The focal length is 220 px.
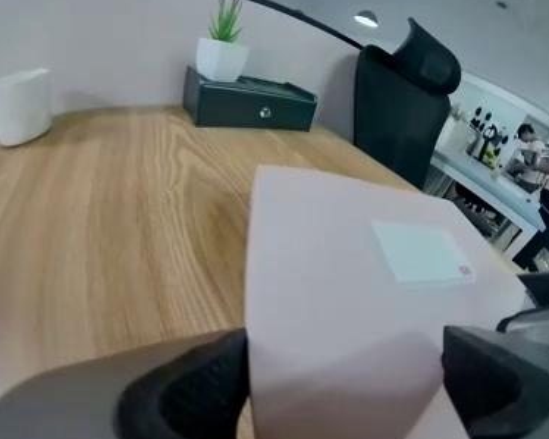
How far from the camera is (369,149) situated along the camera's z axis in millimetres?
605

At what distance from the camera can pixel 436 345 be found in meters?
0.075

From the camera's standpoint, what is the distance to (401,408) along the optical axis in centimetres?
6.0

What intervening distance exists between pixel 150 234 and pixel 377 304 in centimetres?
17.0

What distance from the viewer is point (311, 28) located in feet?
1.440

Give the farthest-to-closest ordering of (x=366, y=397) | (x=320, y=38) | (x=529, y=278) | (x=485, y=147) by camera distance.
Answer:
(x=485, y=147) → (x=320, y=38) → (x=529, y=278) → (x=366, y=397)

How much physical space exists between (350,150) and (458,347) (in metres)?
0.458

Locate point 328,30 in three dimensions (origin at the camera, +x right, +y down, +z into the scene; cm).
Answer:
(10.0, -48.4, 45.5)

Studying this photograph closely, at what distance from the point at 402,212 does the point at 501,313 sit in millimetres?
95

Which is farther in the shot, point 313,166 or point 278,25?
point 278,25

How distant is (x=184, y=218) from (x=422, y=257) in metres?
0.187

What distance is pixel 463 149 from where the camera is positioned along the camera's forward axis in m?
1.338

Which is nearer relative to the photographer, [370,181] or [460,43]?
[370,181]

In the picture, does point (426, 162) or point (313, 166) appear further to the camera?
point (426, 162)

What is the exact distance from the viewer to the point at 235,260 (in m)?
0.172

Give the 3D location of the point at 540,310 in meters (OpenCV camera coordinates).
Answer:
(0.150, 0.057, 0.062)

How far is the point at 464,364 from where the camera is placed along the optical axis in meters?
0.049

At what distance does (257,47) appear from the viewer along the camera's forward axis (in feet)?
1.419

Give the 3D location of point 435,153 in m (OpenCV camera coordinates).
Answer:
(0.770, -0.344, 0.871)

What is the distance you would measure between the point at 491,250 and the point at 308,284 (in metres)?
0.147

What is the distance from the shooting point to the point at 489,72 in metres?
2.445

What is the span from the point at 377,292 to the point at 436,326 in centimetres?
3.5

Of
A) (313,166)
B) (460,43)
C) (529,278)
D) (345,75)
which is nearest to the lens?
(529,278)
